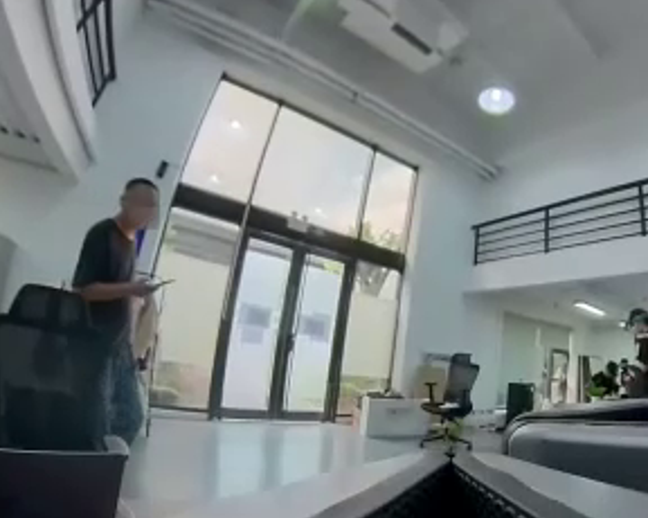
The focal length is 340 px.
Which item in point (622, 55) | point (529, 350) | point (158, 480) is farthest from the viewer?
point (529, 350)

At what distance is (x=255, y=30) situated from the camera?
3.945 m

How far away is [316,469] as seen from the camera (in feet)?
8.491

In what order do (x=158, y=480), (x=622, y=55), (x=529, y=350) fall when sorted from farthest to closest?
(x=529, y=350), (x=622, y=55), (x=158, y=480)

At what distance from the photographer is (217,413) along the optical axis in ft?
12.882

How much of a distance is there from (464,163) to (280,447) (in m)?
5.091

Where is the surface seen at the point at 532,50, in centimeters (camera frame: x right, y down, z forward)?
(276.2, -317.1, 393.0)

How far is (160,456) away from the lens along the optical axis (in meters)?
2.588

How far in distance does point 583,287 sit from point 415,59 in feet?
12.803

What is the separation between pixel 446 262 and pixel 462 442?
280.2cm

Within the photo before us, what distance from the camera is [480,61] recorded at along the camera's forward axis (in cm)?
445.7

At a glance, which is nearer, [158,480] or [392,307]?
[158,480]

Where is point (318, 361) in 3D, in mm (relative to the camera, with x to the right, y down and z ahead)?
(-111, 1332, 4444)

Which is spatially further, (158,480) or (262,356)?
(262,356)

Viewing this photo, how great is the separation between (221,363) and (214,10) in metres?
4.098

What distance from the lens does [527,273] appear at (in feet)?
13.903

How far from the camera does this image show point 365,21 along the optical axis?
12.477 ft

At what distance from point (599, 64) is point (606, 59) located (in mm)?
129

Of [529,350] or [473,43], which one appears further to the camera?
[529,350]

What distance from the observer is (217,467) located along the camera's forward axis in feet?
8.133

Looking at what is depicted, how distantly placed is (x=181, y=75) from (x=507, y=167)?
5.017 m

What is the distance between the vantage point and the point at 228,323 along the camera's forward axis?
13.601 feet

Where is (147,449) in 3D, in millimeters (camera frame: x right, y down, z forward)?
(-1579, 1521, 2675)
